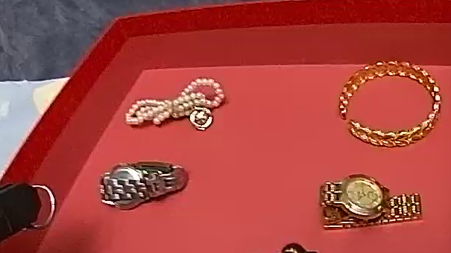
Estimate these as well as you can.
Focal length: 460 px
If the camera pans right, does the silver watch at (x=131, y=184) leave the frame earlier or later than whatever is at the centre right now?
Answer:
earlier
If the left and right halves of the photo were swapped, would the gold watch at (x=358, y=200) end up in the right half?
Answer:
no
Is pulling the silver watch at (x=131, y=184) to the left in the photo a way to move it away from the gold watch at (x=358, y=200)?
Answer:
yes
